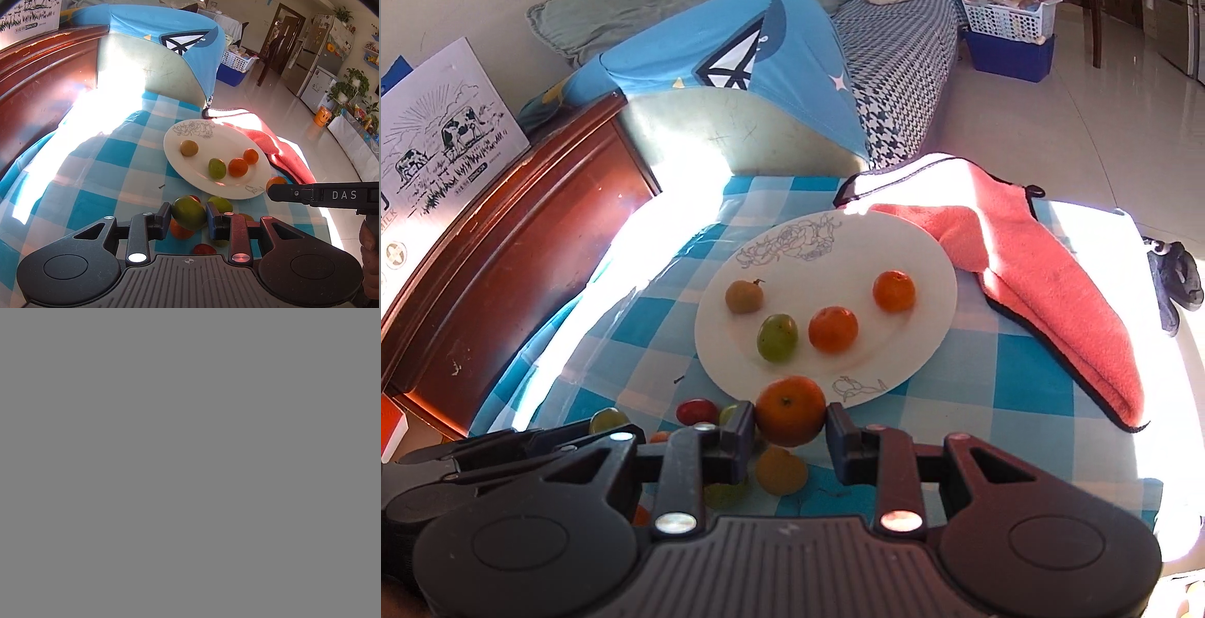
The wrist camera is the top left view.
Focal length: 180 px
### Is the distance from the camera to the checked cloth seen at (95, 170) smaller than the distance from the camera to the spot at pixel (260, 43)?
yes

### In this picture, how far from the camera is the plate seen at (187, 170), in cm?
The plate seen at (187, 170) sits about 26.7cm away.

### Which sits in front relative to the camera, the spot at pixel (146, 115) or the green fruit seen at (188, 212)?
The green fruit seen at (188, 212) is closer.

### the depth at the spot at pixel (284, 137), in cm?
Depth: 127.7cm.

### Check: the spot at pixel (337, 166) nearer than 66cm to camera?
no

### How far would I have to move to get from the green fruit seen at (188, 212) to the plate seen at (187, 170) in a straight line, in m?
Estimated: 0.131m.

